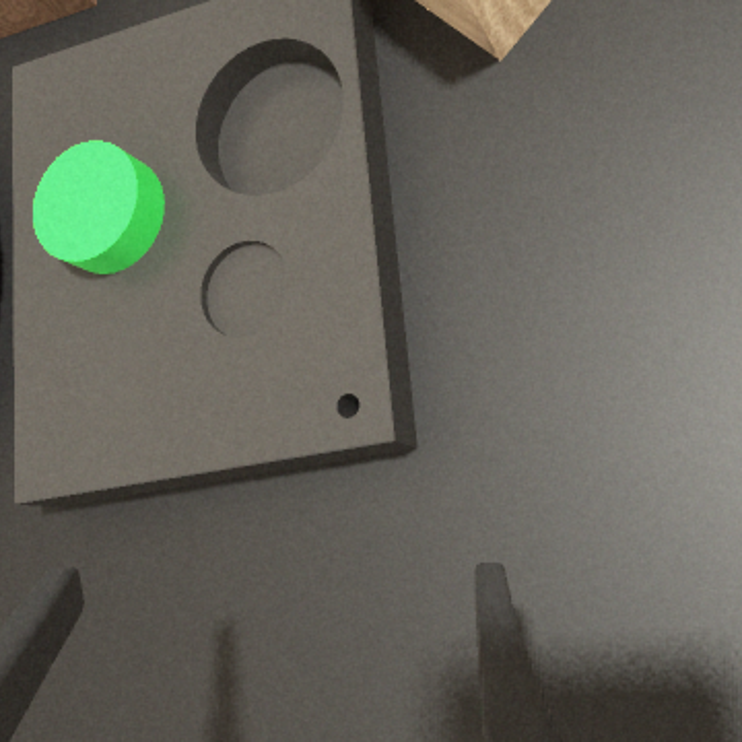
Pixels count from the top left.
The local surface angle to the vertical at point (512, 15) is 0°.
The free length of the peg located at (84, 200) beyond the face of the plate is 14 mm.
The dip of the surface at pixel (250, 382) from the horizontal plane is 0°.
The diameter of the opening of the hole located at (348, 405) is 7 mm.
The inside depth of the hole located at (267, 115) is 13 mm.
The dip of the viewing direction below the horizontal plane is 64°.
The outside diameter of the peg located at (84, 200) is 38 mm.
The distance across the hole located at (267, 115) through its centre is 50 mm.
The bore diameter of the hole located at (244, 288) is 29 mm.
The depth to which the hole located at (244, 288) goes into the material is 3 mm.
